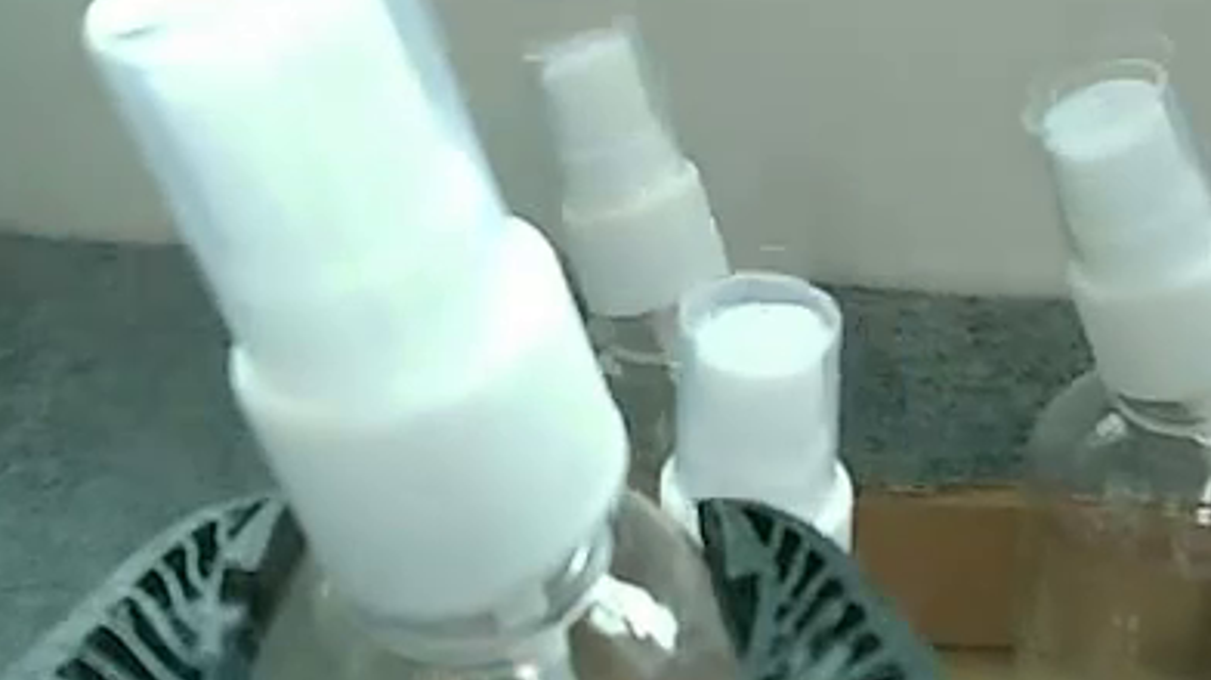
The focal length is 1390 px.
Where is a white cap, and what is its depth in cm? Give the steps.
Pixel: (641, 233)
Edge pixels: (568, 37), (667, 307)
Apparent span = sqrt((667 - 568)**2 + (307 - 37)**2) = 288 px
Actual span ~ 4.2 cm
Depth = focal length * actual span / apparent span = 1390 * 4.2 / 288 = 20.3 cm
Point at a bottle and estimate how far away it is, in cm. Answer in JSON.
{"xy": [1175, 573], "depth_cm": 19.9}
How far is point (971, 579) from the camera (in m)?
0.268
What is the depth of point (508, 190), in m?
0.411
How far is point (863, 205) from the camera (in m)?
0.381
